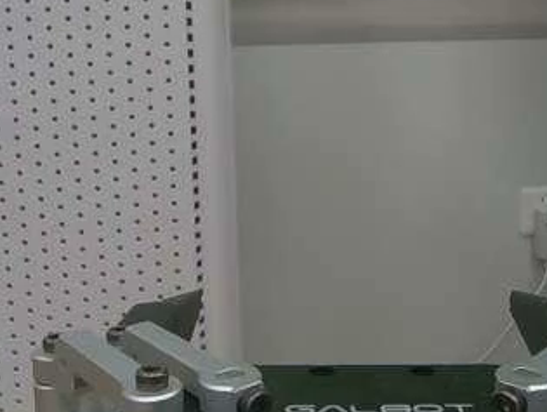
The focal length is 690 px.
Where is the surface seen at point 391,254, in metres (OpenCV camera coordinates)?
(0.206, 0.084, 1.188)

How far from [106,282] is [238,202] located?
52.9 centimetres

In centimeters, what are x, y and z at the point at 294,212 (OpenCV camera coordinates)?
(3.7, 1.1, 117.4)

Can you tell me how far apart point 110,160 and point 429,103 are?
2.173 ft

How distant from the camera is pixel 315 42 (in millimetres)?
1112

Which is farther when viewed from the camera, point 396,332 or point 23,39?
point 396,332

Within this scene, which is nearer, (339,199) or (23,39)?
(23,39)

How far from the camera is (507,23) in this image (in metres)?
1.102

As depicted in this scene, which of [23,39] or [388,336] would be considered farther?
[388,336]

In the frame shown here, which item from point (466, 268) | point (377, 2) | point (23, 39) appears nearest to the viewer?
point (23, 39)

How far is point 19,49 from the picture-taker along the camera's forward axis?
24.00 inches

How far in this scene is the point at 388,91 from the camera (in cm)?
112.8

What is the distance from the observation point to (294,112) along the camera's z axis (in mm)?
1137

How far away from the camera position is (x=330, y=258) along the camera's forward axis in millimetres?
1190

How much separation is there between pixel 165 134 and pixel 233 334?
0.213m

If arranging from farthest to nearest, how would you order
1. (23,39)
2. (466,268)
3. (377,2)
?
(466,268) > (377,2) > (23,39)

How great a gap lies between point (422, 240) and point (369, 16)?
0.394 metres

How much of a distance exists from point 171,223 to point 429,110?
2.082 ft

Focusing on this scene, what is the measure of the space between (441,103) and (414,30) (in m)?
0.131

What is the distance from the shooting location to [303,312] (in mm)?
1211

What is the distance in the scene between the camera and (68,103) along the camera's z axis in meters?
0.619

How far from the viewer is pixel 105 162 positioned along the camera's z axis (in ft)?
2.066

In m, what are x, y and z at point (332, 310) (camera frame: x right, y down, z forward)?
(0.105, 0.181, 1.210)
